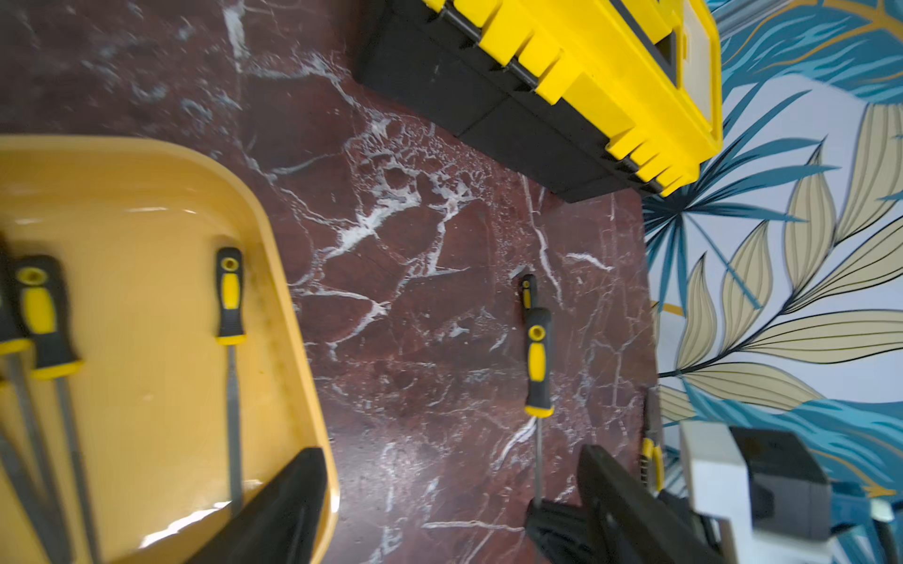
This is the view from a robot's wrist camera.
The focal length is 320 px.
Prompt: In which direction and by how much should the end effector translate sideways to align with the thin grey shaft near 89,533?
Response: Left: 20.3cm.

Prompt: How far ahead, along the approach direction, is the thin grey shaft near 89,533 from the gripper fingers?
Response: Roughly 3.6cm.

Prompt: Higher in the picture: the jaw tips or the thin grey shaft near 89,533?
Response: The jaw tips.

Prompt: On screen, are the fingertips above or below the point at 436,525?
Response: Above.

